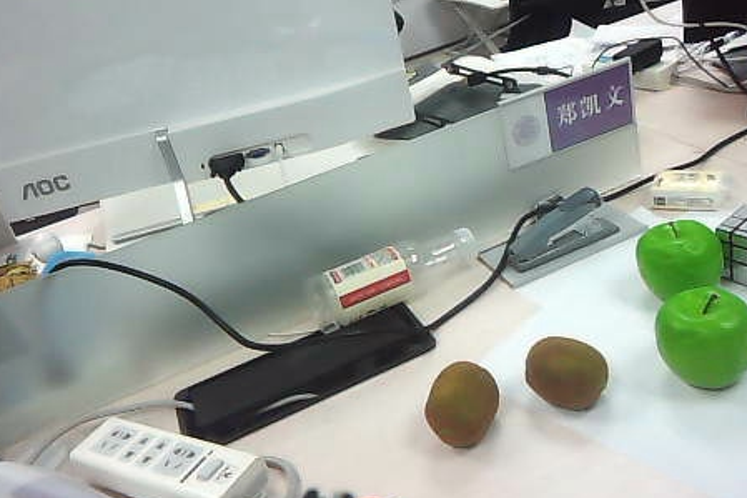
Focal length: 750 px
Q: Figure out the length of the plastic bottle at 390,275.
A: about 19.5 centimetres
Q: Estimate the plastic bottle at 390,275's real width, not how big it looks in the image.
A: about 6.5 centimetres
Q: Need the farther of the plastic bottle at 390,275 and the green apple at 707,328 from the camera.
A: the plastic bottle
Q: The stapler at 571,229 — real length?
A: about 11.2 centimetres
